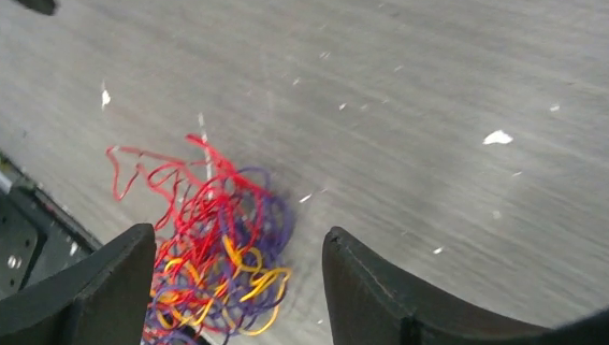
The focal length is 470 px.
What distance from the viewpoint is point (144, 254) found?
0.130 meters

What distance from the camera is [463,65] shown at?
0.824 feet

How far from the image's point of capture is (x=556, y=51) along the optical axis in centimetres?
23.5

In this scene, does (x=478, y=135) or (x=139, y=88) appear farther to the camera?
(x=139, y=88)

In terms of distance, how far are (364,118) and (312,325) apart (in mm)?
123

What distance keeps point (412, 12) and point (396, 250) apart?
130mm

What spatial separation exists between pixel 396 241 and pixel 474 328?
0.621 feet

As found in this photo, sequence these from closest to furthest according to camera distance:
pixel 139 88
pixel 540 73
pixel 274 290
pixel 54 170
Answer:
pixel 540 73 < pixel 274 290 < pixel 139 88 < pixel 54 170

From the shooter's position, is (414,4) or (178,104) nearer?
(414,4)

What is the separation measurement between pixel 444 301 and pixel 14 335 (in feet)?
0.232

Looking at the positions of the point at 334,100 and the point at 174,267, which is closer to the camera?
the point at 174,267

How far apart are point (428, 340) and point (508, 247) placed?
0.187 metres

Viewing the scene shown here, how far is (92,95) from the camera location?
0.362 metres

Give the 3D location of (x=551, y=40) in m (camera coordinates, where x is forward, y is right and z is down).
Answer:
(0.236, 0.116, -0.063)

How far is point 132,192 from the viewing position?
336 millimetres

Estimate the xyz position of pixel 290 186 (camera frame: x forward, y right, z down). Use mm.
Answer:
(285, -9, 9)

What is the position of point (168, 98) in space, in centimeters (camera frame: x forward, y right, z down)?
(32.9, -9.9, -5.4)

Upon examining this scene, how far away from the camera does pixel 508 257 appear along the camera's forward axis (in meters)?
0.236

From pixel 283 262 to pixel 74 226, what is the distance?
193mm

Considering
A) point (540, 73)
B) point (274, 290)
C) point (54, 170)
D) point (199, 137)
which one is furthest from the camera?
point (54, 170)

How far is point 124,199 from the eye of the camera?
33.9 centimetres

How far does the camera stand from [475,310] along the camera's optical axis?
85 millimetres

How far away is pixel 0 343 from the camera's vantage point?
52 mm
